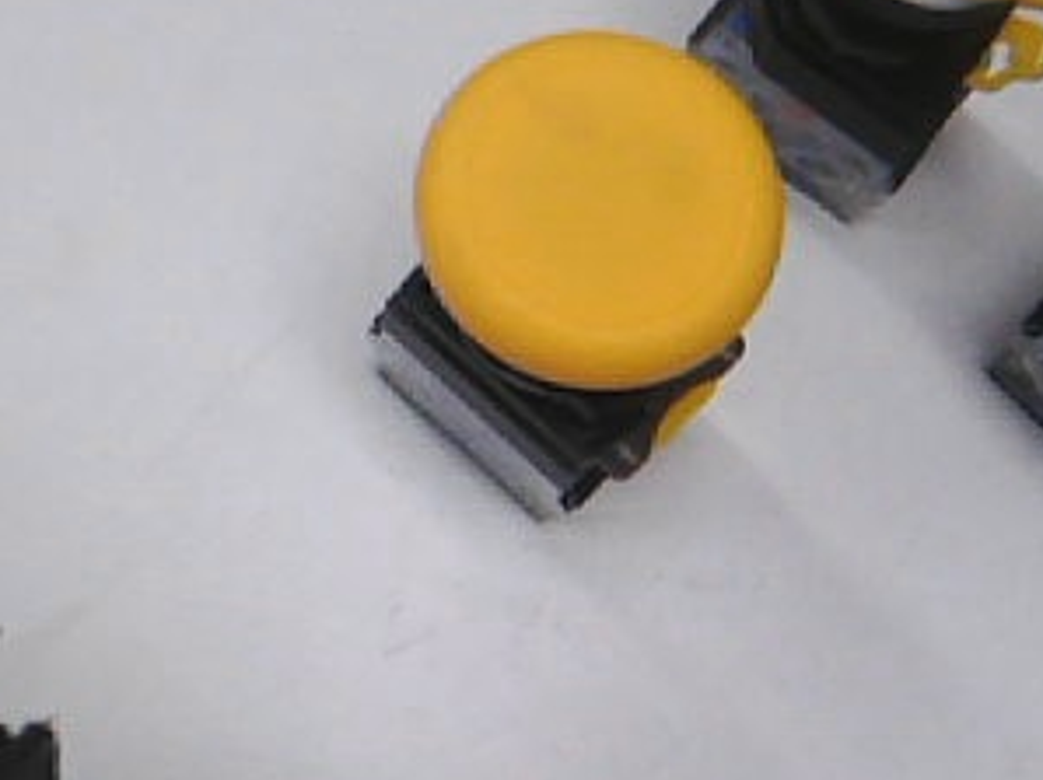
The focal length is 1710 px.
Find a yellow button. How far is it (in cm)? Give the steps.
Position in the image: (600, 194)
Opposite edges: (418, 211), (782, 211)
Span in the image = 782 - 418 = 364 px
True span ≈ 3.7 cm
Depth = focal length × true span / span in the image = 1710 × 3.7 / 364 = 17.4 cm
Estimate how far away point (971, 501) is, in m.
0.249
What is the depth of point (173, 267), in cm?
23.9
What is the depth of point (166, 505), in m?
0.231
